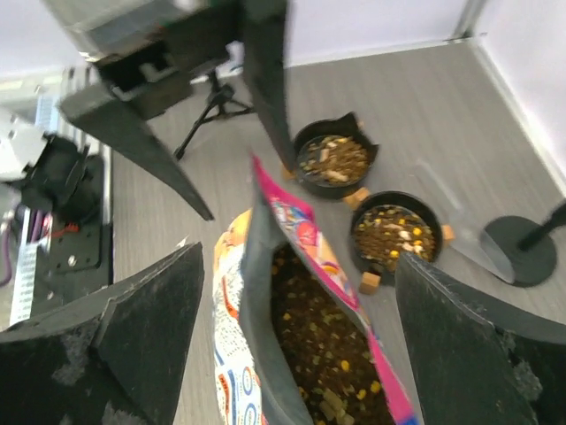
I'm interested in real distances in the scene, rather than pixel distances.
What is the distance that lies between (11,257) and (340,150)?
1.683 ft

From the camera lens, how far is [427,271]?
0.115m

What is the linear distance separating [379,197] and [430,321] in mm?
460

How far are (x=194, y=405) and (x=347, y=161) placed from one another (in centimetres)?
39.7

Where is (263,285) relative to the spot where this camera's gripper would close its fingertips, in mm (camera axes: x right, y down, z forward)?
(-18, 35, 124)

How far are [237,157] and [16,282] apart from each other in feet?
1.204

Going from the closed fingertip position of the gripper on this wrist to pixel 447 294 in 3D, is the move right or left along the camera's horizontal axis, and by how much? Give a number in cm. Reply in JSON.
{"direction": "right", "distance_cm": 3.8}

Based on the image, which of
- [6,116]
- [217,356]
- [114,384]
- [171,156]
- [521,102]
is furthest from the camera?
[521,102]

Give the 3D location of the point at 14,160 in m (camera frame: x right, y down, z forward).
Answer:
(-0.302, -0.058, 0.443)

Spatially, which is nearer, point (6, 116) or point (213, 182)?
point (6, 116)

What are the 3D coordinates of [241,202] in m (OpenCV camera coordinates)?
(-0.064, -0.016, 0.604)

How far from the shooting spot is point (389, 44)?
0.782 metres

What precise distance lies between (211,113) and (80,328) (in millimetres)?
648

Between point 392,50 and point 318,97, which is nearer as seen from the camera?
point 318,97

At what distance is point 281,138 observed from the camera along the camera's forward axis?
0.248m

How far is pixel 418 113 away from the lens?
2.221 feet

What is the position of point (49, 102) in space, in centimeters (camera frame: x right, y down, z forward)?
(-42.1, -19.9, 70.7)

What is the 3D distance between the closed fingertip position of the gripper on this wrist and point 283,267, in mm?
255

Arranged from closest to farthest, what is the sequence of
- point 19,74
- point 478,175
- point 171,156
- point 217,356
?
point 171,156
point 217,356
point 478,175
point 19,74

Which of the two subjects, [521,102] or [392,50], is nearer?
[521,102]

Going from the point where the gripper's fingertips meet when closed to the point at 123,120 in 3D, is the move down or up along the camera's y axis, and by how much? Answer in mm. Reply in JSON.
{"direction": "up", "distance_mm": 61}

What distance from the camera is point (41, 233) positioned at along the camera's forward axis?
0.585 metres

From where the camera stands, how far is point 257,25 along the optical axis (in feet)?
0.587

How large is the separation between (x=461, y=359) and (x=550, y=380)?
31 mm

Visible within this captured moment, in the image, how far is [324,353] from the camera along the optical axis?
36.1 centimetres

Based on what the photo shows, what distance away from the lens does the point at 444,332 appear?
3.76 inches

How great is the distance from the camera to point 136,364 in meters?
0.101
